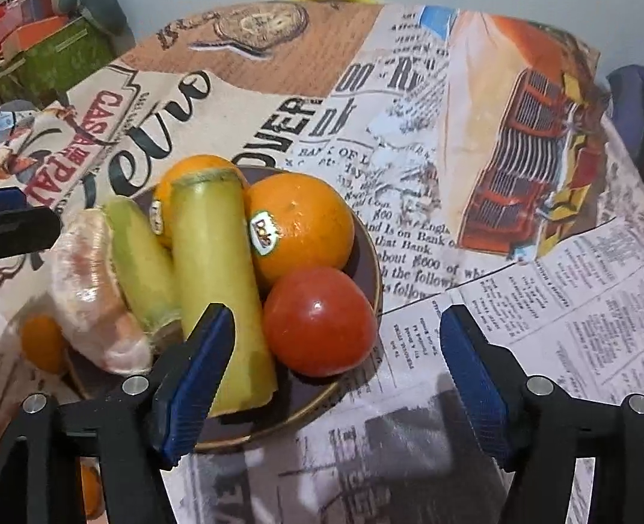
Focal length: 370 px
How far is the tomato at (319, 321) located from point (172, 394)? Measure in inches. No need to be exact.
3in

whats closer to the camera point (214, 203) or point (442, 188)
point (214, 203)

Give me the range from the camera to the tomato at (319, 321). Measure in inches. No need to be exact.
6in

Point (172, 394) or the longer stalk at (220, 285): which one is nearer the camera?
point (172, 394)

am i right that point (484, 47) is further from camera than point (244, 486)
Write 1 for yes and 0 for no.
1

